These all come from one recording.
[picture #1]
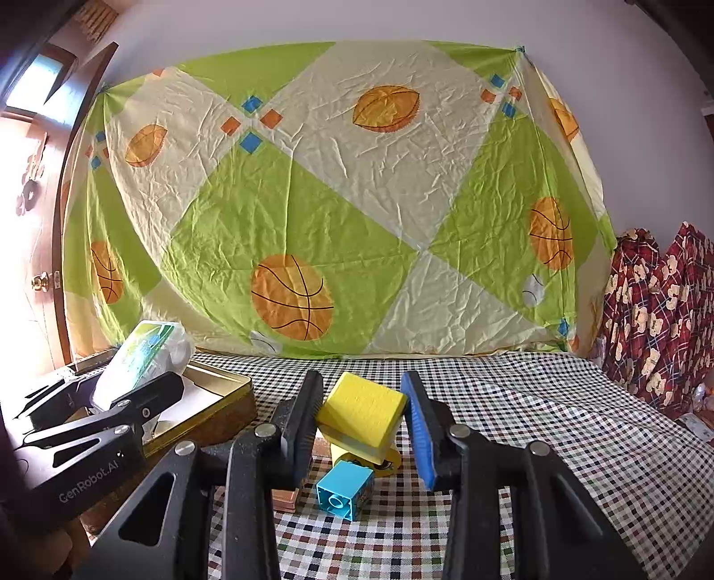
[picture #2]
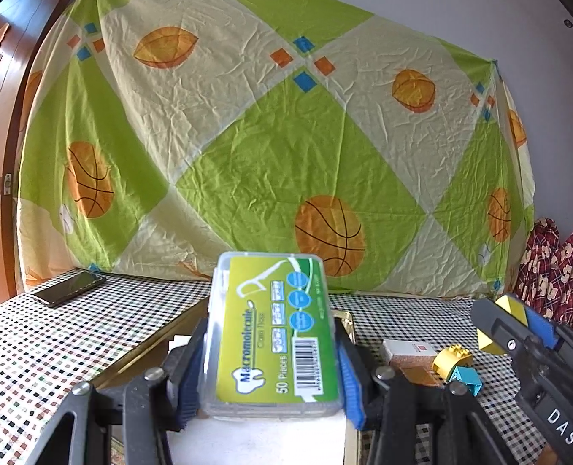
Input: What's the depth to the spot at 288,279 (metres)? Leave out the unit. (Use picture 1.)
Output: 0.475
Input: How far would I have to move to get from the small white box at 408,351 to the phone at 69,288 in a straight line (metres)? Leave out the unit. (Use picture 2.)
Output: 0.558
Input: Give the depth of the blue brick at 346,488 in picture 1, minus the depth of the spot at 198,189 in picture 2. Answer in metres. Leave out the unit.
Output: -0.286
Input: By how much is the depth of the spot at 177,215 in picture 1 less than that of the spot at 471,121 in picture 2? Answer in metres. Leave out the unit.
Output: 0.081
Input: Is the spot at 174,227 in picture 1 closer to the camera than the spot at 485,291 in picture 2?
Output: Yes.
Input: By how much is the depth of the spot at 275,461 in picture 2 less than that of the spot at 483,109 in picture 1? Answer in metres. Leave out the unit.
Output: 0.298
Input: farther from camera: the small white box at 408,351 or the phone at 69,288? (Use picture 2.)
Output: phone
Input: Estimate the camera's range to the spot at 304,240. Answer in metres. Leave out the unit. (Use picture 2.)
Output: 0.491
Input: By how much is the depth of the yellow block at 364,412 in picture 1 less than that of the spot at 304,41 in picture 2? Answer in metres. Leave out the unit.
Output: 0.345
